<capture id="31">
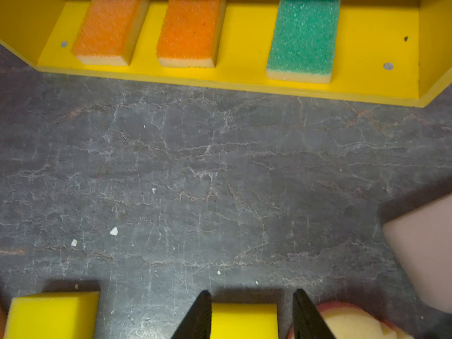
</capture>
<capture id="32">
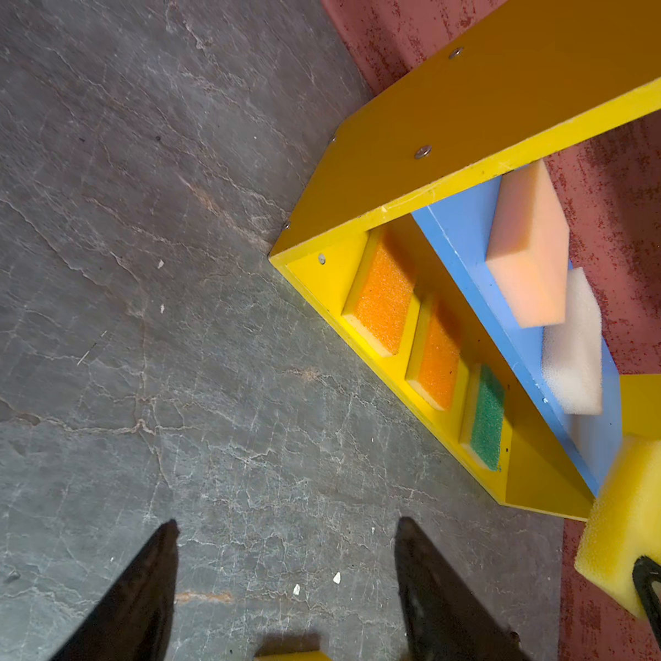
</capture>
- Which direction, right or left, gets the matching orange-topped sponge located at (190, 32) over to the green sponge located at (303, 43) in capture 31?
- right
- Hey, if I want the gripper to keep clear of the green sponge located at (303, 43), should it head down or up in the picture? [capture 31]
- down
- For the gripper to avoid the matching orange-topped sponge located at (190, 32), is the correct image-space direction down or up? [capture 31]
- down
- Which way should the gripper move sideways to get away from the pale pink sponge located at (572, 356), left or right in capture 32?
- left
